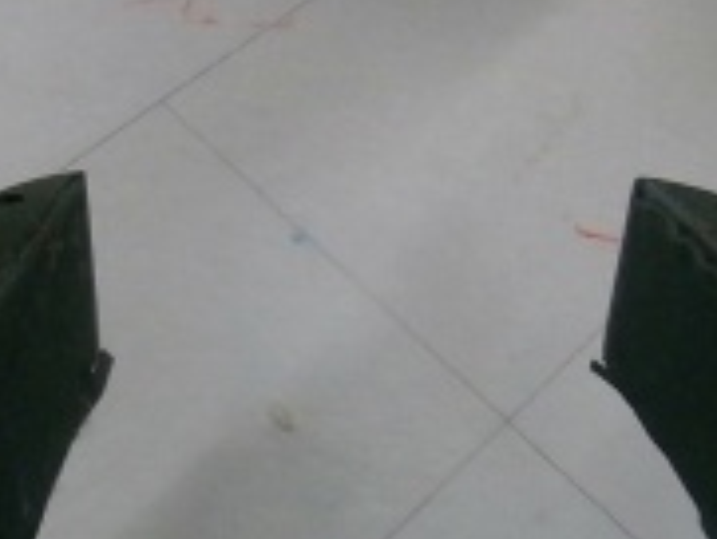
nearer item, point 687,358 vs point 176,453 = point 687,358
nearer item, point 342,457 vs point 481,108 = point 342,457
nearer item, point 631,493 vs point 564,61 = point 631,493
point 291,398 camera range (centimeters) = 14.4
distance from point 176,453 to point 631,493 (centimeters) = 7.4
